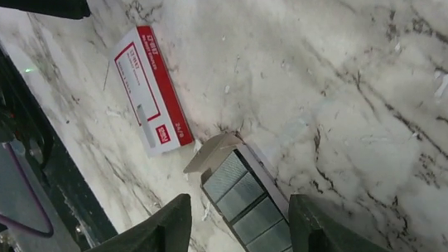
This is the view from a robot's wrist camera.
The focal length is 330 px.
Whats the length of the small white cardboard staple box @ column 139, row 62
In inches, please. 2.7in
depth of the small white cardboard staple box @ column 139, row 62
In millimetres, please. 179mm
